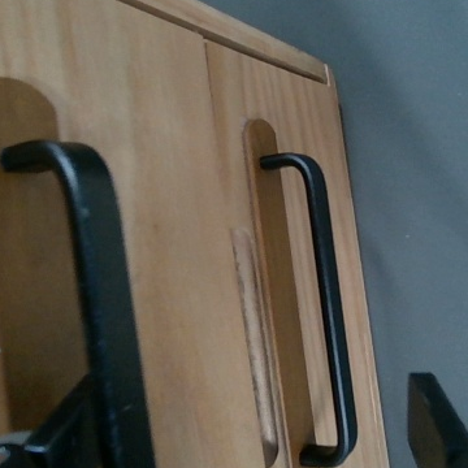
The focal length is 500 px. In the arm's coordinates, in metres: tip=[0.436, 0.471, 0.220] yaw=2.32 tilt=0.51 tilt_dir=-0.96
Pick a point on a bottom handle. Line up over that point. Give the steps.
Bottom handle: at (328, 313)
Going straight down, the gripper lands at: (433, 264)
Offset right in the picture: about -0.025 m
Offset up in the picture: about -0.008 m
Picture right, in the arm's axes = (cos(yaw), sin(yaw)) = (cos(2.32), sin(2.32)) = (-0.681, 0.732)
Picture up, in the arm's axes = (-sin(yaw), cos(yaw)) = (-0.732, -0.681)
Move = offset right * picture right + offset up * picture up = -0.025 * (-0.681, 0.732) + (-0.008) * (-0.732, -0.681) = (0.023, -0.013) m
Target = tip + move = (0.436, 0.471) + (0.023, -0.013) = (0.459, 0.458) m
Length of the move = sqrt(0.023^2 + (-0.013)^2) = 0.026 m
Lined up to begin with (within 0.02 m)? 0.026 >= 0.02, so no
